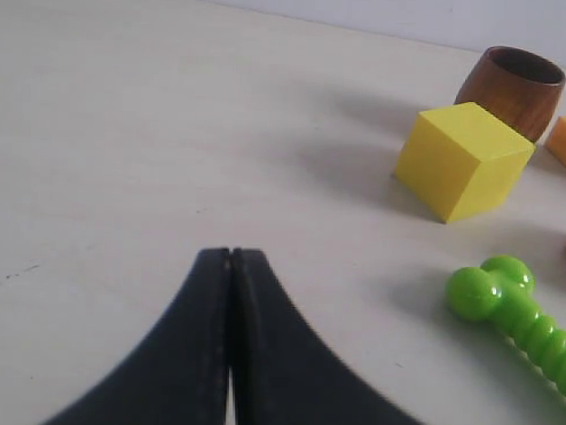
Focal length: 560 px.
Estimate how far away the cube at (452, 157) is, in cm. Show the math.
Actual size: about 8.4 cm
Opposite edges: (411, 129), (506, 195)
Apparent size = sqrt((506 - 411)^2 + (195 - 129)^2) = 116 px
Distance = focal length * actual size / apparent size = 560 * 8.4 / 116 = 40.6 cm
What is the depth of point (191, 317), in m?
0.087
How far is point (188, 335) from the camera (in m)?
0.082
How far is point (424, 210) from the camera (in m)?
0.413
